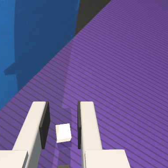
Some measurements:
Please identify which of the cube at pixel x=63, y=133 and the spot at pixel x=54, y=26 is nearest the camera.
cube at pixel x=63, y=133
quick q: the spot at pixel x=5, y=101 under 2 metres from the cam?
Yep
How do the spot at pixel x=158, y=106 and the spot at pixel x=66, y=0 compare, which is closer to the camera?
spot at pixel x=158, y=106
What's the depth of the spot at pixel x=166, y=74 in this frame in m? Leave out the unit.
0.594
